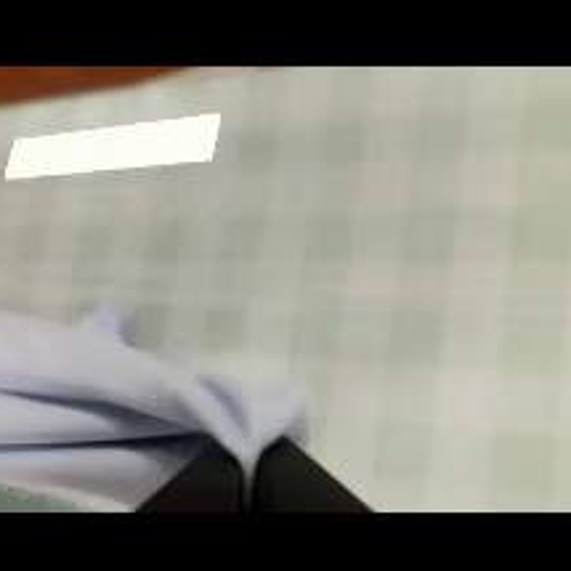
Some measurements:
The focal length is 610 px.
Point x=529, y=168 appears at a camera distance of forty-five centimetres.
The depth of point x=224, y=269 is fifty-one centimetres.
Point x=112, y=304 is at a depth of fifty-four centimetres.
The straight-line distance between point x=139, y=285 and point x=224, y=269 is eight centimetres.
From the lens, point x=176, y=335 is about fifty-one centimetres away.
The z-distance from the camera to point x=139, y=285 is fifty-three centimetres.
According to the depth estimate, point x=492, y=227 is forty-five centimetres from the camera.
